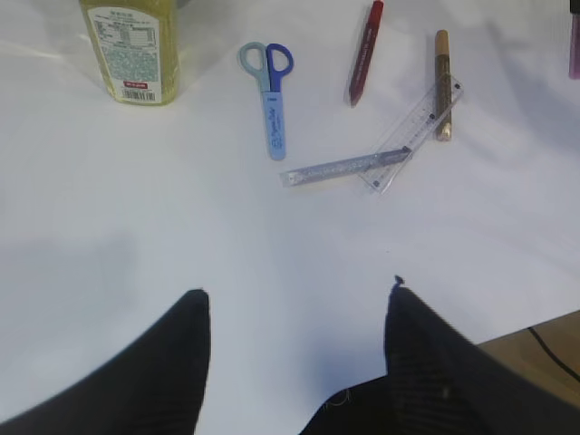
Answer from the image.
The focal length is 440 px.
**Question:** How far does pixel <342, 51> lie from the point of view of this shot? Give it in mm. Format: JSON
**Answer:** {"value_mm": 466}

**Question:** What's the distance to pixel <506, 308> from the camera position? Give it in mm. Format: JSON
**Answer:** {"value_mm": 420}

**Question:** How much is the distance from pixel <506, 308> to pixel <353, 381>? Give it in mm. Format: JSON
**Answer:** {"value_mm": 164}

**Question:** From the camera, how far is pixel <353, 381>? Give it in mm. Format: JSON
**Answer:** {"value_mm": 371}

**Question:** In three-dimensional space, how far apart are pixel <407, 68> and pixel <342, 51>? Give it in mm. Format: JSON
**Answer:** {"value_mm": 73}

